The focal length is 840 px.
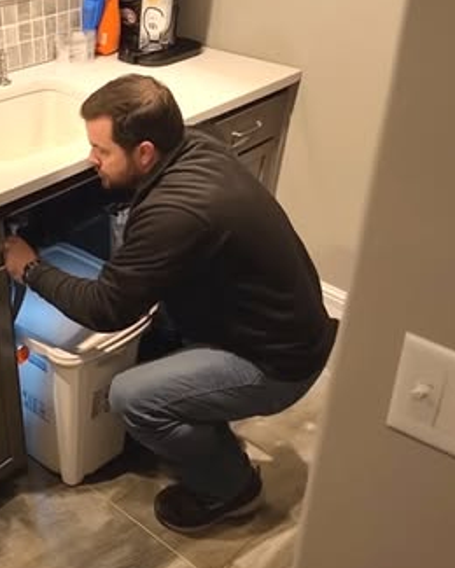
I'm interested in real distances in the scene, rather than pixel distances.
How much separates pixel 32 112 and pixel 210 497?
1177 millimetres

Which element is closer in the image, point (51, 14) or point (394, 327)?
point (394, 327)

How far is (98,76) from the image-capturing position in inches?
95.8

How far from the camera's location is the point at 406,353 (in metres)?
0.89

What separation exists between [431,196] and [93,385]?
4.65 ft

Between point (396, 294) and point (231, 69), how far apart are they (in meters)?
1.87

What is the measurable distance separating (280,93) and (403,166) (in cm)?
190

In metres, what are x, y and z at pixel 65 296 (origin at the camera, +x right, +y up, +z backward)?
(-0.35, -0.03, -1.81)

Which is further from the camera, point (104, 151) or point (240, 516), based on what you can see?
point (240, 516)

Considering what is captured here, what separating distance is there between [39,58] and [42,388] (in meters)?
1.02

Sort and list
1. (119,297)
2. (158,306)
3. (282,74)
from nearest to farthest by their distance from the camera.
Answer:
(119,297)
(158,306)
(282,74)

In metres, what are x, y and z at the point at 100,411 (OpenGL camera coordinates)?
(-0.33, -0.33, -2.15)

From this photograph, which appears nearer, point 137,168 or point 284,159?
point 137,168

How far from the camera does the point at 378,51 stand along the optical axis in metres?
2.49

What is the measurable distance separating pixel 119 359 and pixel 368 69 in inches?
45.5

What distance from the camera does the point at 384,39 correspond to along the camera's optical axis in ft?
8.09

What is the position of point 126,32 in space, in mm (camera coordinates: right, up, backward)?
(-319, 798, -2627)

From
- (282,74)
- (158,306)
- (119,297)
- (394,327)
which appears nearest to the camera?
(394,327)

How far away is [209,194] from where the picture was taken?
1.75 m

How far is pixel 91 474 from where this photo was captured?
7.48ft

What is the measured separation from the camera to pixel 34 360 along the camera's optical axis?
2054 mm

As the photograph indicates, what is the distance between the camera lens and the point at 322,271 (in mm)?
2968

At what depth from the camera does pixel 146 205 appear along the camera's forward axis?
1.76 meters
